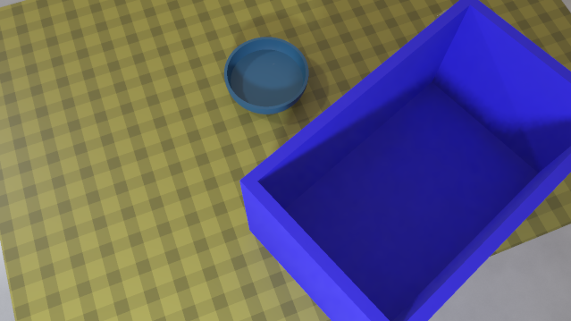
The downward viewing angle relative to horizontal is 67 deg.
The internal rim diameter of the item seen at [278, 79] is 80 millimeters.
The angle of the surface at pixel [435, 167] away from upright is 90 deg.
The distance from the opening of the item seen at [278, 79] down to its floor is 15 millimeters.
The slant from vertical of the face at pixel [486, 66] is 0 deg.
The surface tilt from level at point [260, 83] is 0 deg.
